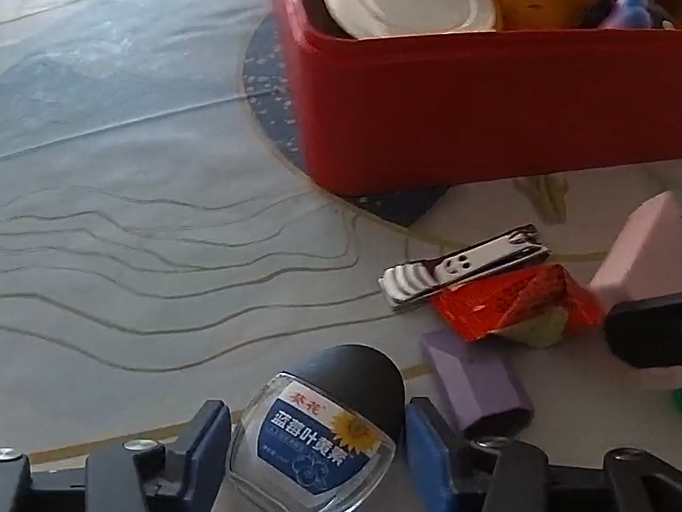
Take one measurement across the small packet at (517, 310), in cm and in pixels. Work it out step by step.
True span ≈ 2.2 cm
Edges: (509, 272), (526, 345)
Span in pixels = sqrt((526 - 509)^2 + (345 - 272)^2) = 75 px
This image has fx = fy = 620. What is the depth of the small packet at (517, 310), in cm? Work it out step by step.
Depth = focal length * true span / span in pixels = 620 * 2.2 / 75 = 18.2 cm
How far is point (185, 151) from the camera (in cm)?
24.2
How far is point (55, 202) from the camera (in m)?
0.229
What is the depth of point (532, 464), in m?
0.097
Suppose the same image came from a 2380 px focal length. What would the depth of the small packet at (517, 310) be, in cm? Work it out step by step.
Depth = focal length * true span / span in pixels = 2380 * 2.2 / 75 = 69.8 cm
